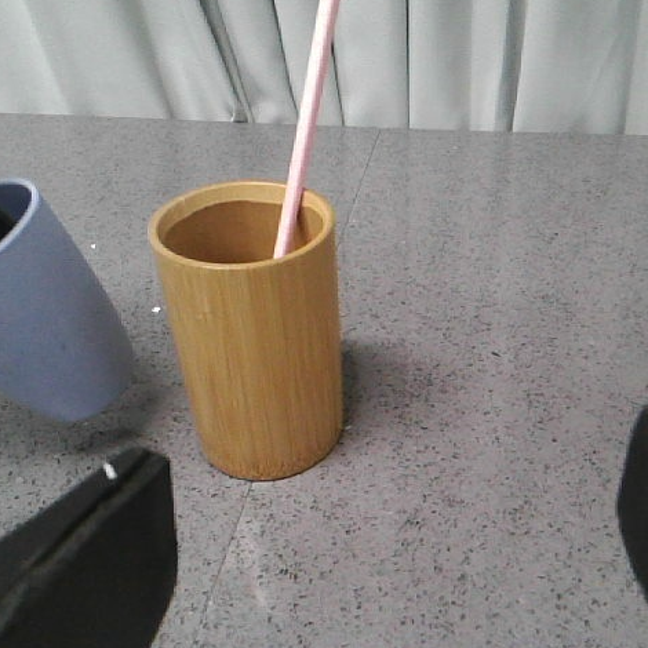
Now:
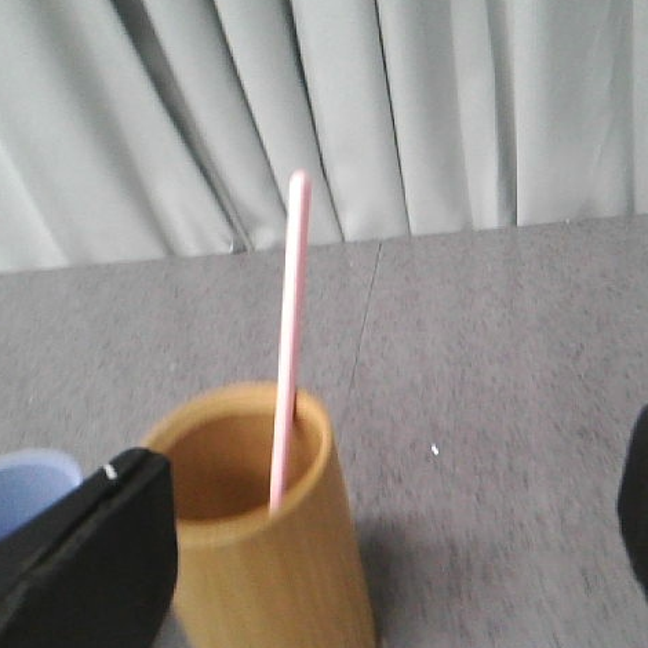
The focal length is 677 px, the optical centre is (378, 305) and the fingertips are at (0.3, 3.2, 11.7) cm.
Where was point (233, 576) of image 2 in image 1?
[236, 303]
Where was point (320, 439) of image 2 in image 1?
[323, 223]
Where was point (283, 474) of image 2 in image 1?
[288, 235]
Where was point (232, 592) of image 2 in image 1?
[233, 318]
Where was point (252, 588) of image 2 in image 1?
[251, 320]
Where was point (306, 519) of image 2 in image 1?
[306, 271]
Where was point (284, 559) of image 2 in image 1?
[283, 301]
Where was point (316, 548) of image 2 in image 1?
[309, 302]
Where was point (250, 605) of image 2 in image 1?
[247, 337]
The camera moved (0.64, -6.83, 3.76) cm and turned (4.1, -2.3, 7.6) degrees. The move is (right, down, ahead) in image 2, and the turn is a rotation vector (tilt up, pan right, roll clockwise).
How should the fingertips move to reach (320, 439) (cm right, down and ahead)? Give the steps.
Match in image 1: (323, 223)
Lens distortion: small
With the camera's turn undone = (323, 223) rotated by (-4.1, 2.3, -7.6) degrees = (343, 278)
Parallax in y = 278 - 439 = -161 px
Pixels from centre = 278 - 305 = -27 px
Depth = (focal length × move down - pixels from centre × move ahead) / parallax = (677 × (-6.83) - (-27) × 3.76) / (-161) = (-4623.91 - (-101.52)) / (-161) = -4522.39 / (-161) = 28.1 cm
Right of the camera = (x - centre x) × depth / focal length = (320 - 378) × 28.1 / 677 = -2.4 cm
Down from the camera = (y - centre y) × depth / focal length = (439 - 305) × 28.1 / 677 = 5.6 cm
Offset = (right, down, depth) - fingertips = (-2.4, 5.6, 28.1) - (0.3, 3.2, 11.7) = (-2.7, 2.4, 16.4) cm
If I closed now, would that point be between the fingertips? no
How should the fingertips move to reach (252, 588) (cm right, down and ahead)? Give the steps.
Match in image 1: (251, 320)
Lens distortion: small
With the camera's turn undone = (251, 320) rotated by (-4.1, 2.3, -7.6) degrees = (285, 383)
Parallax in y = 383 - 588 = -205 px
Pixels from centre = 383 - 305 = 78 px
Depth = (focal length × move down - pixels from centre × move ahead) / parallax = (677 × (-6.83) - 78 × 3.76) / (-205) = (-4623.91 - 293.28) / (-205) = -4917.19 / (-205) = 24.0 cm
Right of the camera = (x - centre x) × depth / focal length = (252 - 378) × 24.0 / 677 = -4.5 cm
Down from the camera = (y - centre y) × depth / focal length = (588 - 305) × 24.0 / 677 = 10.0 cm
Offset = (right, down, depth) - fingertips = (-4.5, 10.0, 24.0) - (0.3, 3.2, 11.7) = (-4.8, 6.8, 12.3) cm
If I closed now, would that point be between the fingertips? no
